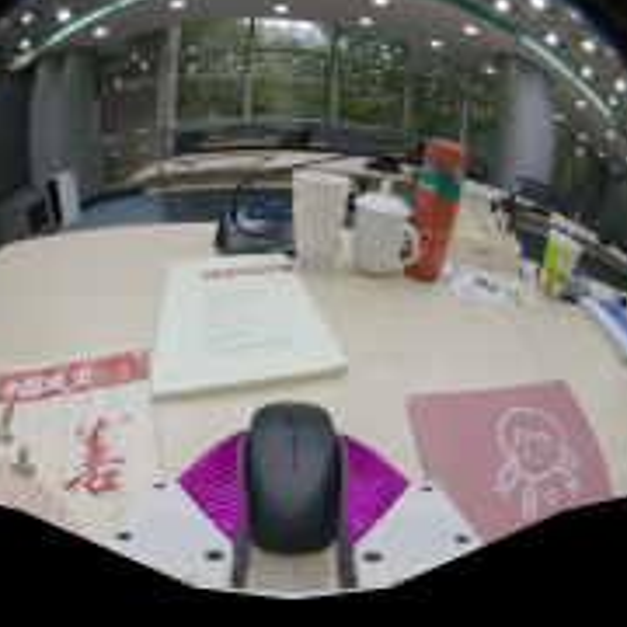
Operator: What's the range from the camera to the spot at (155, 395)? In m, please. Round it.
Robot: 0.23
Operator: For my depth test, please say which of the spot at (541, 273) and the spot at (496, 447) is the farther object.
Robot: spot at (541, 273)
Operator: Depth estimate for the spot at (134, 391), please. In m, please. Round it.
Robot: 0.24
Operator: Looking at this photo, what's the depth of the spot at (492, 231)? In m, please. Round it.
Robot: 0.56
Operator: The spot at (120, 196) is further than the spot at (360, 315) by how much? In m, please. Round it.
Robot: 3.63
